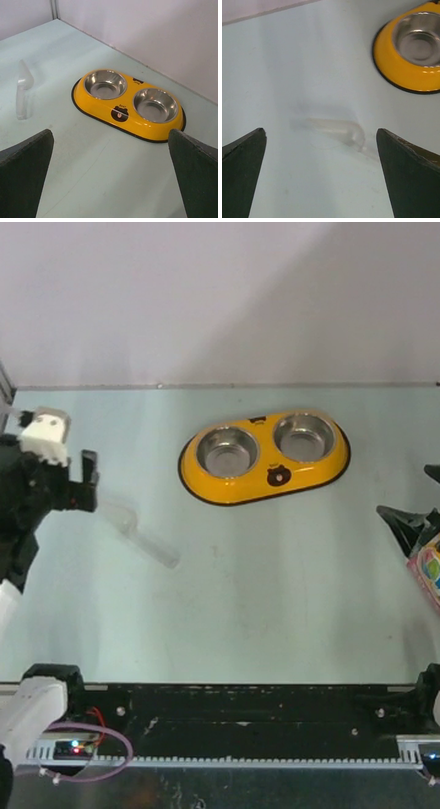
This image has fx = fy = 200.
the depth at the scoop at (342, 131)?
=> Approx. 41.0 cm
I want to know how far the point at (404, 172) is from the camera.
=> Approx. 10.1 cm
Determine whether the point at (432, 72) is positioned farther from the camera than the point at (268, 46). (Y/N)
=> N
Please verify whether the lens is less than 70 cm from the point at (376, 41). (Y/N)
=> Y
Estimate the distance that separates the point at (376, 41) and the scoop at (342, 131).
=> Approx. 23.0 cm
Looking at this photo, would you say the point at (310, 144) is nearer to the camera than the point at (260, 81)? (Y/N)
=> Y
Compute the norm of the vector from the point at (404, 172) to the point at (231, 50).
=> Approx. 54.4 cm
